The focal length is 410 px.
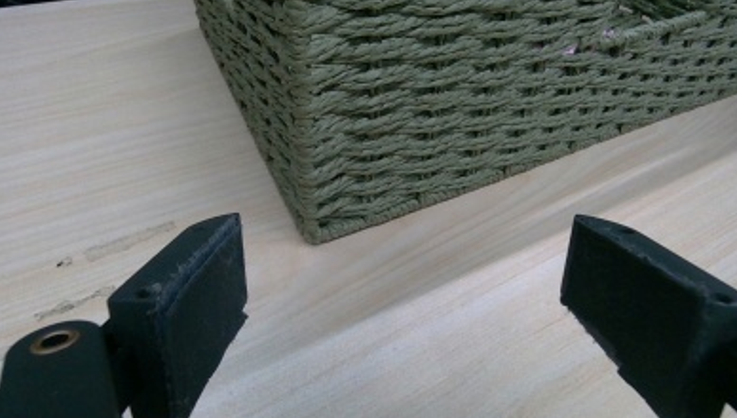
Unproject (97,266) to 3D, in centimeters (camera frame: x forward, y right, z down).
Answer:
(19.0, -12.5, 2.7)

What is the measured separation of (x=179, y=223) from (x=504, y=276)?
0.162 meters

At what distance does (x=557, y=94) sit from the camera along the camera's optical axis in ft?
0.699

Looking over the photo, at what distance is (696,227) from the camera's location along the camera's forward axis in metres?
0.218

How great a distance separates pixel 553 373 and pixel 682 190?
0.150 metres

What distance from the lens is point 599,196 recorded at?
23.1 centimetres

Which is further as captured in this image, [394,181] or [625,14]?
[625,14]

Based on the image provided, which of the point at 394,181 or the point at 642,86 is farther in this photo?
the point at 642,86

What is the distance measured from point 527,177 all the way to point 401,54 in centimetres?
12.2

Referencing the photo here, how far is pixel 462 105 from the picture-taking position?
0.186 metres

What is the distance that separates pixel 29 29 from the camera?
32.5 centimetres

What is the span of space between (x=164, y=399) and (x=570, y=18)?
0.206 meters

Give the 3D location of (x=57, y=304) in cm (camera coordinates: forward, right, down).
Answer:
(17.6, -13.4, 4.1)

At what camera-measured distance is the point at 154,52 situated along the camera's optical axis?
0.311 metres

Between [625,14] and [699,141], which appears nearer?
[699,141]

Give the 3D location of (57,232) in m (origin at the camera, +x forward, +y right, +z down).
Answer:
(0.201, -0.153, 0.012)

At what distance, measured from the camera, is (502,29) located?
17.0 centimetres

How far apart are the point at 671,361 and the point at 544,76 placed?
162 millimetres

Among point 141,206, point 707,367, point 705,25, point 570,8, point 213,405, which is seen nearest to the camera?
point 707,367

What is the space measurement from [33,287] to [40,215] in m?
0.044

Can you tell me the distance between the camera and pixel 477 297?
0.187 metres

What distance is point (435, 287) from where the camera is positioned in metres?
0.190

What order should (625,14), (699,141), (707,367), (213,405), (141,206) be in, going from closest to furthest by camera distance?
(707,367) < (213,405) < (141,206) < (699,141) < (625,14)
